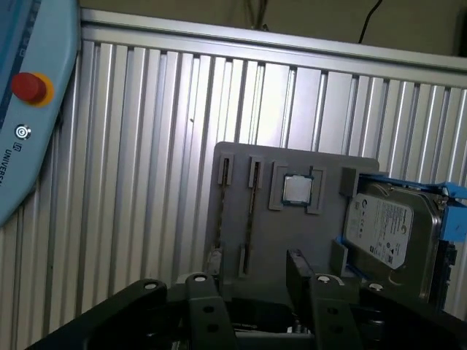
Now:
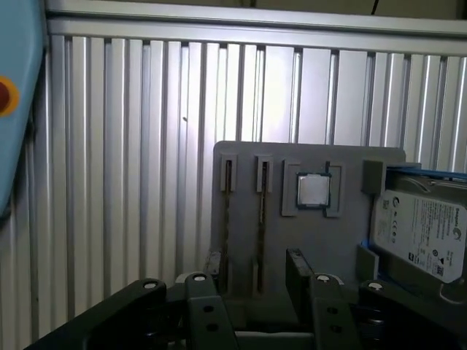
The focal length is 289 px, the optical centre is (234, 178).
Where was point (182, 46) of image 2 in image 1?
[194, 58]
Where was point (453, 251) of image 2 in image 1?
[400, 243]
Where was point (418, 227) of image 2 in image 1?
[378, 225]
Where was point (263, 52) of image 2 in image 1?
[263, 68]
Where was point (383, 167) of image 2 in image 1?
[356, 174]
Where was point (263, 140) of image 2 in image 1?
[258, 143]
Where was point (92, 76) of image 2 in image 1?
[115, 77]
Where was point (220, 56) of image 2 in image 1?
[225, 69]
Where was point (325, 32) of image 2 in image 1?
[317, 55]
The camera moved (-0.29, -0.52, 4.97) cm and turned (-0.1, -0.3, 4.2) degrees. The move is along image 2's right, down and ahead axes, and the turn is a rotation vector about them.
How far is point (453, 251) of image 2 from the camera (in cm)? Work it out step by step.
In image 1: (400, 243)
Lens distortion: small
Corrected for the turn = (400, 243) rotated by (0.1, 0.3, -4.2) degrees = (406, 230)
Parallax in x = 406 - 453 = -47 px
Pixels from centre = 406 - 234 = 172 px
Depth = (focal length * move right - pixels from centre * move ahead) / parallax = (289 * (-0.29) - 172 * 4.97) / (-47) = (-83.81 - 854.84) / (-47) = -938.65 / (-47) = 20.0 cm
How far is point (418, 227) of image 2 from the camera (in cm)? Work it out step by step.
In image 1: (378, 225)
Lens distortion: small
Corrected for the turn = (378, 225) rotated by (0.1, 0.3, -4.2) degrees = (383, 214)
Parallax in x = 383 - 418 = -35 px
Pixels from centre = 383 - 234 = 149 px
Depth = (focal length * move right - pixels from centre * move ahead) / parallax = (289 * (-0.29) - 149 * 4.97) / (-35) = (-83.81 - 740.53) / (-35) = -824.34 / (-35) = 23.6 cm
